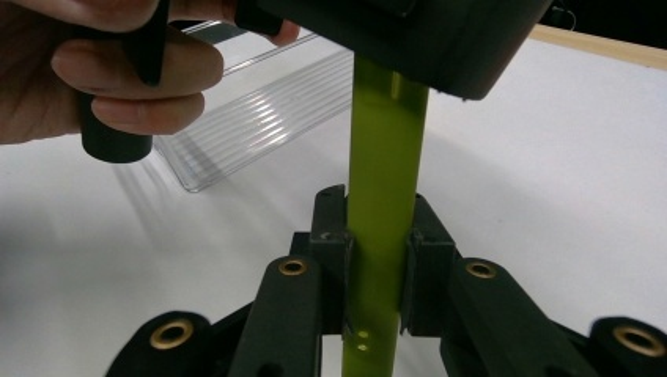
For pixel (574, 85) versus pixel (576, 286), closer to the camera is pixel (576, 286).
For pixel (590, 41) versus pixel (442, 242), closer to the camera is pixel (442, 242).
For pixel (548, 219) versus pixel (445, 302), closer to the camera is pixel (445, 302).
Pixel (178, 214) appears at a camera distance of twenty-four centimetres.
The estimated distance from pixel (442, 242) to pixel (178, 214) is twenty-one centimetres.
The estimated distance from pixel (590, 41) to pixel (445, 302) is forty-five centimetres.
